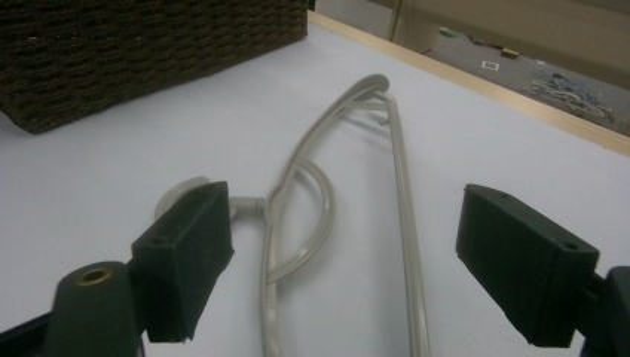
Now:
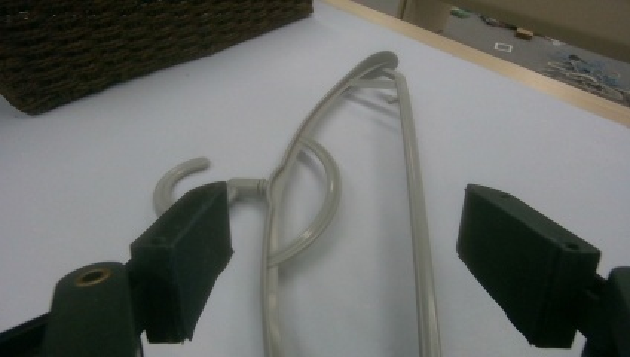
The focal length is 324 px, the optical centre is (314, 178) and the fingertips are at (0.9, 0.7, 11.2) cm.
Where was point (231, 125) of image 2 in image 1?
[229, 145]
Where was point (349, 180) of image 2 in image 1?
[344, 198]
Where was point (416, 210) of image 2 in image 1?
[407, 227]
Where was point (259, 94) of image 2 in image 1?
[256, 115]
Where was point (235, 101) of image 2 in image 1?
[233, 122]
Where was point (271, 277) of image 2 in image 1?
[269, 293]
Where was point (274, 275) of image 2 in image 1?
[272, 291]
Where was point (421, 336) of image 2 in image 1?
[412, 347]
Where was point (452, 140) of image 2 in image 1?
[441, 159]
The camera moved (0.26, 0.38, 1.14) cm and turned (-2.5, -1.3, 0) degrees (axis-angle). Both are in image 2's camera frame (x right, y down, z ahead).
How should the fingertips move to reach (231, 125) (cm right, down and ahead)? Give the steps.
In image 1: (229, 145)
Lens distortion: small
Without the rotation = (229, 145) rotated by (2.5, 1.3, 0) degrees = (236, 131)
Disparity in y = 131 - 125 = 6 px, too small to triangulate
Estimated depth ~ 29.5 cm
Right of the camera = (x - centre x) * depth / focal length = (231 - 314) * 29.5 / 324 = -7.6 cm
Down from the camera = (y - centre y) * depth / focal length = (125 - 178) * 29.5 / 324 = -4.8 cm
From the fingertips = (right, down, depth) - fingertips = (-7.6, -4.8, 29.5) - (0.9, 0.7, 11.2) = (-8.5, -5.5, 18.3) cm
Between the fingers? no
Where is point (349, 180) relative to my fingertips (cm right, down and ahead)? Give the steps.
In image 1: (344, 198)
Lens distortion: small
Without the rotation = (344, 198) rotated by (2.5, 1.3, 0) degrees = (351, 184)
Disparity in y = 184 - 180 = 4 px, too small to triangulate
Estimated depth ~ 25.8 cm
Right of the camera = (x - centre x) * depth / focal length = (349 - 314) * 25.8 / 324 = 2.8 cm
Down from the camera = (y - centre y) * depth / focal length = (180 - 178) * 25.8 / 324 = 0.2 cm
From the fingertips = (right, down, depth) - fingertips = (2.8, 0.2, 25.8) - (0.9, 0.7, 11.2) = (1.9, -0.5, 14.6) cm
Between the fingers? no
